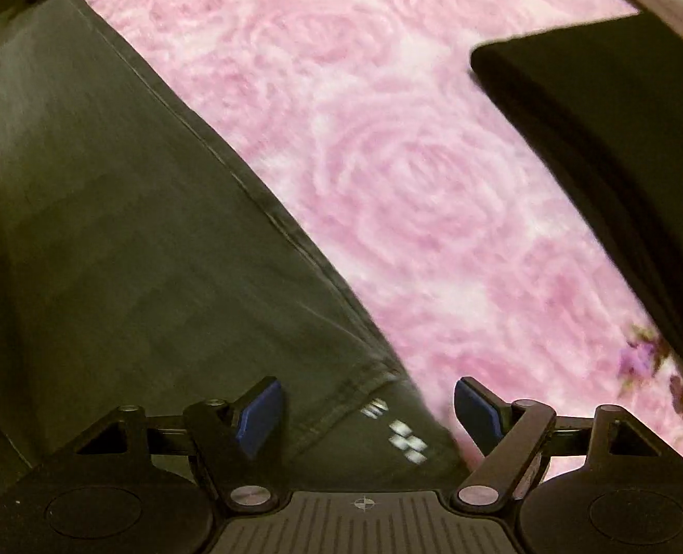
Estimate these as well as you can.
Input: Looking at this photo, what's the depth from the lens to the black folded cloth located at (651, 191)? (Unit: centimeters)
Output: 18.9
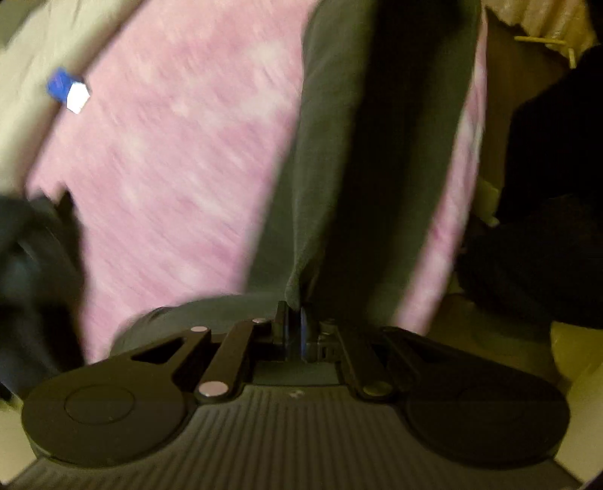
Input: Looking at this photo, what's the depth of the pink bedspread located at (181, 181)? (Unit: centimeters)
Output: 36.1
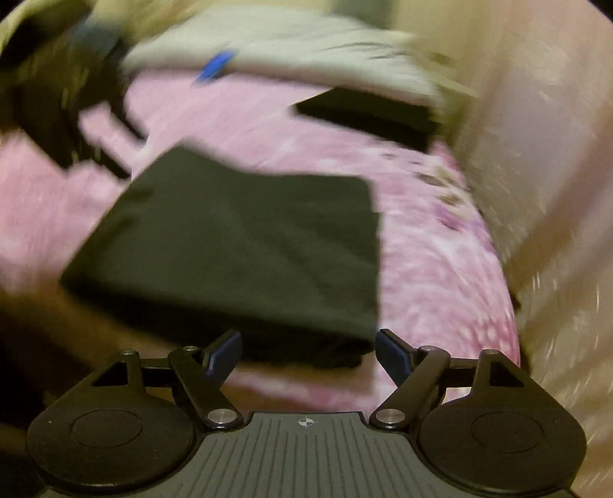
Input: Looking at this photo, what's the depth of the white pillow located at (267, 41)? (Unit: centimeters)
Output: 88.3
